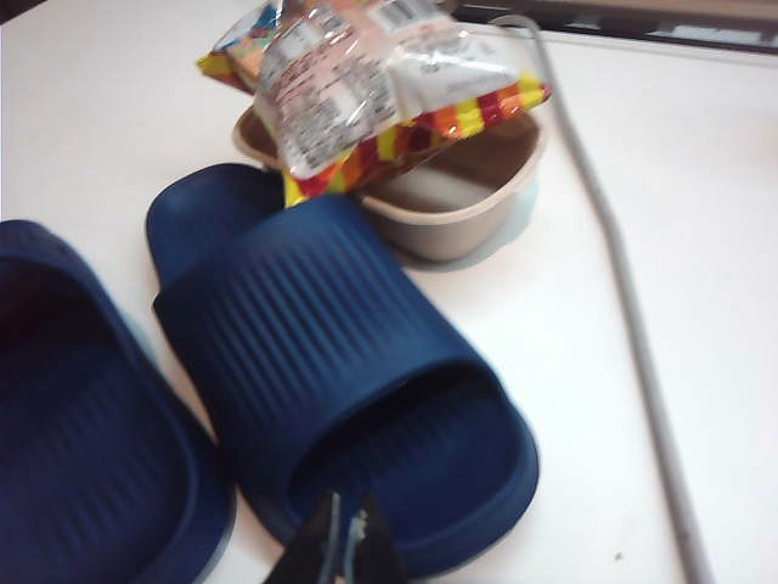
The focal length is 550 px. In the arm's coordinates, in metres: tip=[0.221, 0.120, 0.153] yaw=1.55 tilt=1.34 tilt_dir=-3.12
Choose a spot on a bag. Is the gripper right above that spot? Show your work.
Bag: pixel (354, 73)
Going straight down, the gripper lands: below the image
Gap right in the image ≈ -0.017 m
Gap up in the image ≈ 0.208 m
Image right, in the arm's axes = (cos(yaw), sin(yaw)) = (cos(1.55), sin(1.55)) = (0.021, 1.000)
Image up, in the arm's axes = (-sin(yaw), cos(yaw)) = (-1.000, 0.021)
Move = gap right × image right + gap up × image up = -0.017 × (0.021, 1.000) + 0.208 × (-1.000, 0.021) = (-0.208, -0.013) m
Target = tip + move = (0.221, 0.120) + (-0.208, -0.013) = (0.013, 0.107) m
Distance to move = √((-0.208)² + (-0.013)²) = 0.208 m
Lined up (within 0.02 m)? 0.208 ≥ 0.02, so no
